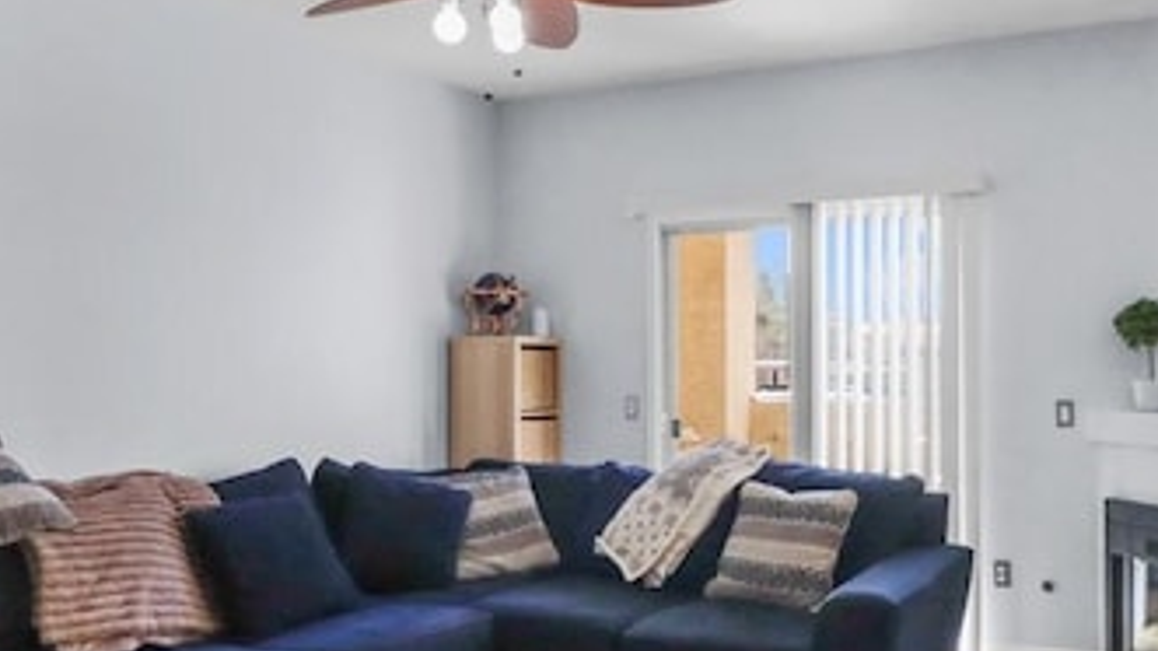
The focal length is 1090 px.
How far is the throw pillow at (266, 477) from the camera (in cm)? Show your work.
Opposite edges: (210, 486), (307, 473)
Actual size ~ 36.2 cm
Size in the image = sqrt((307 - 210)**2 + (486 - 473)**2) = 98 px
Depth = focal length * actual size / size in the image = 1090 * 36.2 / 98 = 402.6 cm
